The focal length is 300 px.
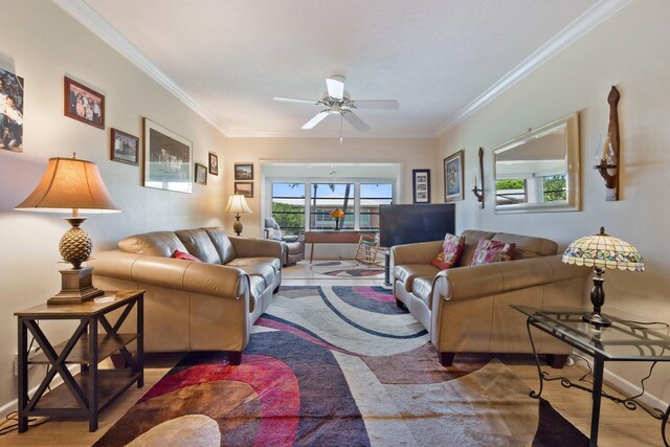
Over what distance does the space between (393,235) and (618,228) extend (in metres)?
2.44

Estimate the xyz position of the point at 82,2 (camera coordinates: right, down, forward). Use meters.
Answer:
(-1.63, -1.42, 1.92)

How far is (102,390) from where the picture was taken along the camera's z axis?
1.58 metres

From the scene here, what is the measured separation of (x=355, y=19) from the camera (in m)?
2.07

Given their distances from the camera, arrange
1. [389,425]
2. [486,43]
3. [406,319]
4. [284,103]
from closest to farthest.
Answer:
[389,425] < [486,43] < [406,319] < [284,103]

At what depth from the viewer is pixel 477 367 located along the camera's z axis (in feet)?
6.64

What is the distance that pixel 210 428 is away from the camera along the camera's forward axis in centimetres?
142

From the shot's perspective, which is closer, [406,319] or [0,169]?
[0,169]

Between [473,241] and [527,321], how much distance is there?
1.39 m

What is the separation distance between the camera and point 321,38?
2.29 m

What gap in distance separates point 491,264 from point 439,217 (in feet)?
6.77

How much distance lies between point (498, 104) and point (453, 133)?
1.21 meters

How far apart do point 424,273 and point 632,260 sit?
159 centimetres

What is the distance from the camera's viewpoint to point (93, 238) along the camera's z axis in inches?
82.2

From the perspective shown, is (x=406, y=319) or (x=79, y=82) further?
(x=406, y=319)

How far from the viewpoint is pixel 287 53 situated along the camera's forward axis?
2.51 meters

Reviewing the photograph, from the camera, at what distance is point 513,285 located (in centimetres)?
194

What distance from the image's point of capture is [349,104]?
2918 millimetres

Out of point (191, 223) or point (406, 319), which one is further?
point (191, 223)

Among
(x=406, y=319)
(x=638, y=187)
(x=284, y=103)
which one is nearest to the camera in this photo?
(x=638, y=187)

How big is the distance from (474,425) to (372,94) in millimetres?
3116

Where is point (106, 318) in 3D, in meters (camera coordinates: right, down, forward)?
(-1.38, 0.58, 1.80)

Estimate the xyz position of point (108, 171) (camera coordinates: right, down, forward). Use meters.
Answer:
(-1.76, -0.41, 2.32)
